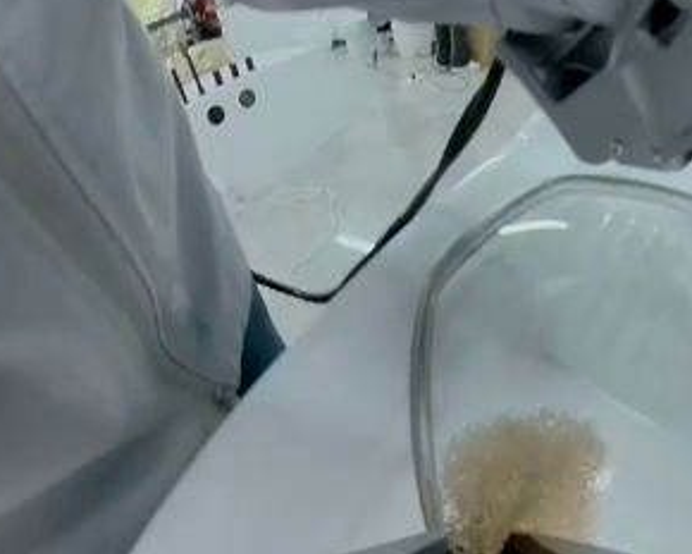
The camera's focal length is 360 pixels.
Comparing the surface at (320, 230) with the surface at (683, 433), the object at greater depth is the surface at (320, 230).
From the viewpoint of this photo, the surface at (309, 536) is 13.2 centimetres away.
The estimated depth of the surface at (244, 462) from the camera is 15.6 centimetres.
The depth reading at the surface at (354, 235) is 144.9 centimetres.
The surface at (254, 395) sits 17.3 centimetres from the camera.
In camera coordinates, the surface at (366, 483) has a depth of 13.8 centimetres.
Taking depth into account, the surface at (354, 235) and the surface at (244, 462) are 131.7 centimetres apart.
